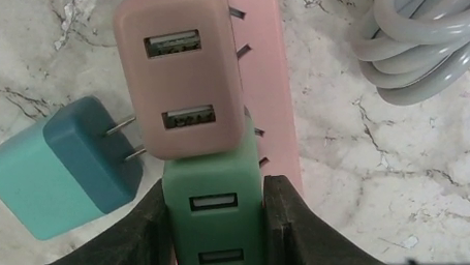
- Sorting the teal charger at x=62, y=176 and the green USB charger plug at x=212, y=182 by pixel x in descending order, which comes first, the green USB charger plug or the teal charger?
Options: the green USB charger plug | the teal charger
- the green USB charger plug
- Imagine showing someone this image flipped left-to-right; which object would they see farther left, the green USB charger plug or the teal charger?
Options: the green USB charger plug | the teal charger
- the green USB charger plug
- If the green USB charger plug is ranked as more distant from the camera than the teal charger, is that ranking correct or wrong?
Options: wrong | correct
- wrong
